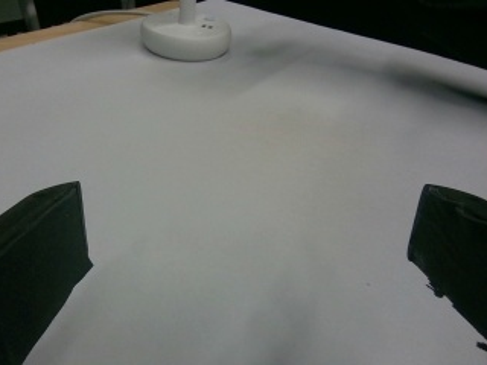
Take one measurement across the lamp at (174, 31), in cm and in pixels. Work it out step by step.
Physical size ≈ 11.2 cm
Opposite edges: (140, 31), (230, 31)
Apparent size = 230 − 140 = 90 px
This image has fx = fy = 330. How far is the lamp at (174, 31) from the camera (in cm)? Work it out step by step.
Distance = focal length × physical size ÷ apparent size = 330 × 11.2 ÷ 90 = 41.1 cm
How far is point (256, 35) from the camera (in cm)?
50.5
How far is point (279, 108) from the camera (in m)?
0.34
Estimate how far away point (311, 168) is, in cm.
26.4
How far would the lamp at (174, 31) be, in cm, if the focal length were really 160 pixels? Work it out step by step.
Distance = focal length × physical size ÷ apparent size = 160 × 11.2 ÷ 90 = 19.9 cm
